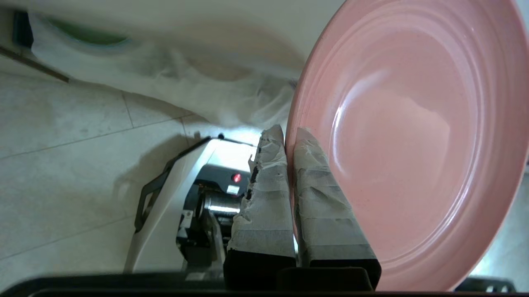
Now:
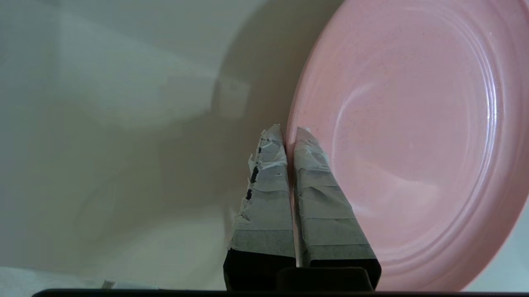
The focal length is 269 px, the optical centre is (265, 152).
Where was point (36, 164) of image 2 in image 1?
out of view
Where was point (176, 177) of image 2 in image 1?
out of view
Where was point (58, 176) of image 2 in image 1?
out of view
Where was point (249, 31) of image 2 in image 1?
out of view
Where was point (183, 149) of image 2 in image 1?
out of view
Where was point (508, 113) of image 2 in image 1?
out of view
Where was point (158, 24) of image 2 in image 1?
out of view
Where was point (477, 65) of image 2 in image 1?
out of view
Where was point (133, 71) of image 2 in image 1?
out of view
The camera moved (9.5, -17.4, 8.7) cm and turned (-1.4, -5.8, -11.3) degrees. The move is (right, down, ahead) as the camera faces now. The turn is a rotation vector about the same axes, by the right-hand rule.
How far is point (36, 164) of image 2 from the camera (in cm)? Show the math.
Same point in image 1: out of view, so can't triangulate
Depth by eye ~ 12.4 cm
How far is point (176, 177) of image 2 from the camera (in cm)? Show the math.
Same point in image 1: out of view, so can't triangulate
Depth by eye ~ 14.3 cm
